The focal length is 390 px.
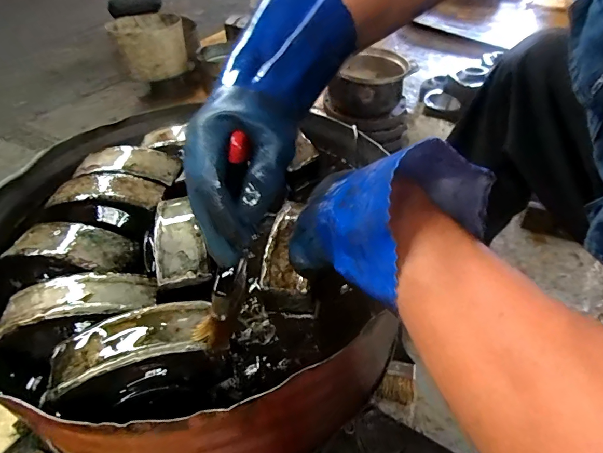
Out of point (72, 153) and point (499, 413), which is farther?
point (72, 153)

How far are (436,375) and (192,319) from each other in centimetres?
27.0

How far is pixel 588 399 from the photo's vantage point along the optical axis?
0.131 m

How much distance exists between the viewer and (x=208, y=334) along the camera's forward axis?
364 mm

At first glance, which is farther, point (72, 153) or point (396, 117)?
point (396, 117)

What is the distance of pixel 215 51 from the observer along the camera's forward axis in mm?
1755

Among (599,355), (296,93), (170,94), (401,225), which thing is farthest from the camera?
(170,94)

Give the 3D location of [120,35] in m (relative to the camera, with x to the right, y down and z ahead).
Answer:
(-0.699, -0.737, 1.491)

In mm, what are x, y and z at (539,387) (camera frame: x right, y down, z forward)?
(88, 59, 142)

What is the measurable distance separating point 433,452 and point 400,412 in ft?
0.247

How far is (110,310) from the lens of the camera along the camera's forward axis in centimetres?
40.0

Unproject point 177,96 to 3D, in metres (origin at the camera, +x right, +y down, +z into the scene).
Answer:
(-0.551, -0.579, 1.722)

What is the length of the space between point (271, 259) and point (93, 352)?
19.8 cm

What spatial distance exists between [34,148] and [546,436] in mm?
1693

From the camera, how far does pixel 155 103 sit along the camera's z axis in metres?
1.678

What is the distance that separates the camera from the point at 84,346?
361 millimetres

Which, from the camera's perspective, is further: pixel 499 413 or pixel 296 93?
pixel 296 93

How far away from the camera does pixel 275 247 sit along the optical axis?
461 millimetres

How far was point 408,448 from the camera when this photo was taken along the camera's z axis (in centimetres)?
63.3

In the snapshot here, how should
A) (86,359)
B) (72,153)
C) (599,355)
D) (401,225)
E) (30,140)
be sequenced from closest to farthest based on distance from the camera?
(599,355) → (401,225) → (86,359) → (72,153) → (30,140)

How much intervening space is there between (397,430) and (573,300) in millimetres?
520

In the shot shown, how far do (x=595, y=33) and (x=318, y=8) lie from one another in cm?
19.1

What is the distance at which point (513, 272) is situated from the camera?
7.10 inches
